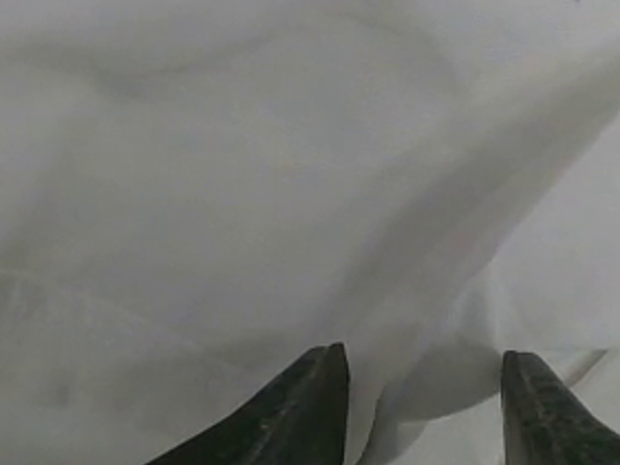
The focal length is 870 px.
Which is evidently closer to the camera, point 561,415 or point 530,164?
point 561,415

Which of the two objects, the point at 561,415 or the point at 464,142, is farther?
the point at 464,142

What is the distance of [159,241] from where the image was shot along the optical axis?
15.0cm

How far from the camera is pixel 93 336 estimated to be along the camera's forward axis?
0.503 feet

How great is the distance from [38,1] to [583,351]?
0.396 feet

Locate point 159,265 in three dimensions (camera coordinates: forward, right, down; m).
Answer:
(0.151, -0.025, 0.006)

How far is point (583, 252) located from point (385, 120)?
0.049 metres

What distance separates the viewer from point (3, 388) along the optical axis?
0.152 metres

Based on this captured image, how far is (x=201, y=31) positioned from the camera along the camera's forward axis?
0.456ft

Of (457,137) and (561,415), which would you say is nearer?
(561,415)

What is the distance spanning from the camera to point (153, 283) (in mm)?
152

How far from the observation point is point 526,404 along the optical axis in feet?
0.363

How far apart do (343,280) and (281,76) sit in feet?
0.126

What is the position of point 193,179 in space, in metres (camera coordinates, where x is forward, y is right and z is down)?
(0.147, -0.019, -0.009)

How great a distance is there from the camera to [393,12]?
0.144 m

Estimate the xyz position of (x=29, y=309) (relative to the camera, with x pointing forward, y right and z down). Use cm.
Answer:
(15.0, -4.5, 1.3)

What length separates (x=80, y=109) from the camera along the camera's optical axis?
141 millimetres

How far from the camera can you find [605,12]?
0.151m

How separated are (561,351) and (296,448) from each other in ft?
0.267

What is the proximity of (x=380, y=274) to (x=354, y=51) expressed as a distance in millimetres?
41

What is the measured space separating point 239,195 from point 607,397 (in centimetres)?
9.5
